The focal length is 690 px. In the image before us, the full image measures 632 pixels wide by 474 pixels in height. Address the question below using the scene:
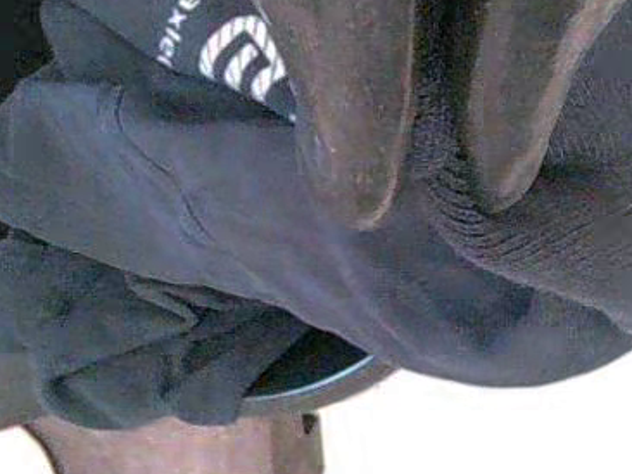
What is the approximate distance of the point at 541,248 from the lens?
0.315 ft

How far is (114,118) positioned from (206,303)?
0.086m

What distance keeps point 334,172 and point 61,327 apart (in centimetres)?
24.4

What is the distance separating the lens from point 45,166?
0.844ft

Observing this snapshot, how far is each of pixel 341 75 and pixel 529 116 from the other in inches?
0.81

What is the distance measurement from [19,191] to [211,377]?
0.105 metres

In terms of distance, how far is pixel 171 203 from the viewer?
0.735ft

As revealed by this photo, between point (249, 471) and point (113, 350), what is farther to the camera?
point (249, 471)

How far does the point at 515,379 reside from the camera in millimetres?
134

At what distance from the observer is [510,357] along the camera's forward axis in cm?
13.0

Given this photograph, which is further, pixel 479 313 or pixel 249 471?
pixel 249 471

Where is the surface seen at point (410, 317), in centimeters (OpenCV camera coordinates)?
(1.9, 1.6, 13.8)

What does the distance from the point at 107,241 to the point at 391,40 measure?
8.60 inches

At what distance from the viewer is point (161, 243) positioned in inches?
9.63

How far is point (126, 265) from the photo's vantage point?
0.265 m

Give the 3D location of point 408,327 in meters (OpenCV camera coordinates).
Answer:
(0.019, 0.019, 0.139)

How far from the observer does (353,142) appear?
7.3cm

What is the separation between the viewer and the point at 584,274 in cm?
10.0

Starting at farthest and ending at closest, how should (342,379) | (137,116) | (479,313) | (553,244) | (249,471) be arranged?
(249,471), (342,379), (137,116), (479,313), (553,244)

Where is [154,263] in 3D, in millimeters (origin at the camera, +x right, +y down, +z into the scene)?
(-59, 10, 254)

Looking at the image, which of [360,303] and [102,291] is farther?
[102,291]

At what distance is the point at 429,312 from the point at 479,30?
8.1 cm

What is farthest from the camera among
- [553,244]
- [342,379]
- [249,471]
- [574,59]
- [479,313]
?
[249,471]
